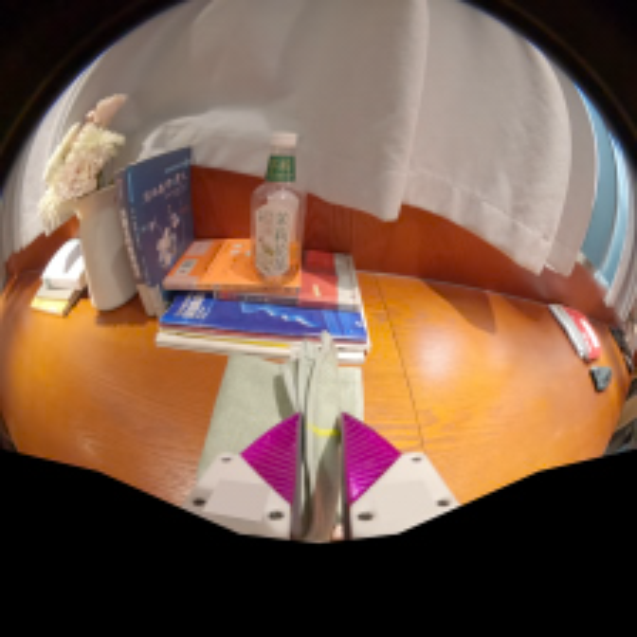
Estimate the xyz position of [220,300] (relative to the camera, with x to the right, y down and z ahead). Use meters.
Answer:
(-0.144, -0.026, 0.345)

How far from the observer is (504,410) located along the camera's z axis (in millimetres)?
278

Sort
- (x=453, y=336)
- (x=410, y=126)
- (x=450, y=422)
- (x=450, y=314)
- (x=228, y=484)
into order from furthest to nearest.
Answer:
(x=450, y=314), (x=453, y=336), (x=450, y=422), (x=410, y=126), (x=228, y=484)

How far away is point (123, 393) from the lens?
0.763ft

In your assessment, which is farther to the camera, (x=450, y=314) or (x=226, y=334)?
(x=450, y=314)

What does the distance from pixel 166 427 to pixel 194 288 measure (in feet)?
0.656

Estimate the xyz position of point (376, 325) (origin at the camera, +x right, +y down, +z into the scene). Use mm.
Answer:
(91, 12, 384)

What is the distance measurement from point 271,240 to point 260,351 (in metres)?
0.138

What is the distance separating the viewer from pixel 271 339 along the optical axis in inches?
12.48

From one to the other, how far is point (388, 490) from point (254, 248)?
0.295 meters

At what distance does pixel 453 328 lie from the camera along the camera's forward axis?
1.315ft

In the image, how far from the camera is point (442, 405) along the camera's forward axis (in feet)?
0.937

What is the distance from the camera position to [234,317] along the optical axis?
32.5cm

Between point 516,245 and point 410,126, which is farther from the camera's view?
point 516,245

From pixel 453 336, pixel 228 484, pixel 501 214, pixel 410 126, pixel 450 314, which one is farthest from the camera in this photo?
pixel 450 314

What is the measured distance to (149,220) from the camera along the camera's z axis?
0.832ft

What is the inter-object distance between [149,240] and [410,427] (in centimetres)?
41.3

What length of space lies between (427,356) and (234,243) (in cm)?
37.7

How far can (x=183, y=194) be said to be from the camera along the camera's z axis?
0.331 meters

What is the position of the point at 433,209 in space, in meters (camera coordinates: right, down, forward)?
(0.205, -0.194, 0.380)

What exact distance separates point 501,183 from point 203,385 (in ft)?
1.728

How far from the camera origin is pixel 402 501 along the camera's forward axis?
65mm

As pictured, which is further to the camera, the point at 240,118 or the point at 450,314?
the point at 450,314
